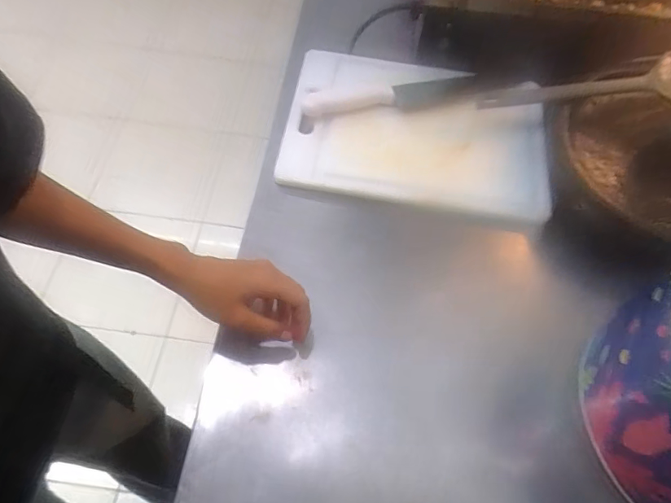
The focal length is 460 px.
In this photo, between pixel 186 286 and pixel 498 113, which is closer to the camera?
pixel 186 286

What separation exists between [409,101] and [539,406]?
1.457 ft

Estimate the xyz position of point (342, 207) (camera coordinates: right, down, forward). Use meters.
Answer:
(0.009, -0.055, 0.578)

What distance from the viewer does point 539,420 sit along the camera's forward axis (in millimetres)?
608

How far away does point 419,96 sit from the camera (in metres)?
0.634

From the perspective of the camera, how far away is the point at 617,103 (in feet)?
1.861

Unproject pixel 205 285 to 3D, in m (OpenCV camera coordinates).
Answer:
(-0.115, 0.030, 0.407)

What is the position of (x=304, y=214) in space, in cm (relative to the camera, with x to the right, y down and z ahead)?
(-3.9, -4.6, 57.6)

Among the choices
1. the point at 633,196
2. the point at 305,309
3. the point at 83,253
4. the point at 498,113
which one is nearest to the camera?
the point at 83,253

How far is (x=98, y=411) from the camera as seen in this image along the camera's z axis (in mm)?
719

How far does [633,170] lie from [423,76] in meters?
0.295

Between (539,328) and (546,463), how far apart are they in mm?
181

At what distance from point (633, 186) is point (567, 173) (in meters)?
0.077

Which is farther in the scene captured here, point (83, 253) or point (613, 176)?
point (613, 176)

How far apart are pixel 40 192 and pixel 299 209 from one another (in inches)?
11.05

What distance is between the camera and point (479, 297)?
58.8cm

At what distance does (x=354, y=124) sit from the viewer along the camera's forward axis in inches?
24.25

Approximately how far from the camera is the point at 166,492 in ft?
3.007

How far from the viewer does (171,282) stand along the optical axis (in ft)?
1.328

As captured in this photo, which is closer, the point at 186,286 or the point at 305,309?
the point at 186,286

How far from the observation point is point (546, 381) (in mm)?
600

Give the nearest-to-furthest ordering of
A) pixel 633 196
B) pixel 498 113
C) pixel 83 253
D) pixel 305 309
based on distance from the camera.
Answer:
pixel 83 253 < pixel 305 309 < pixel 633 196 < pixel 498 113

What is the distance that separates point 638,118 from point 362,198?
35.7 cm
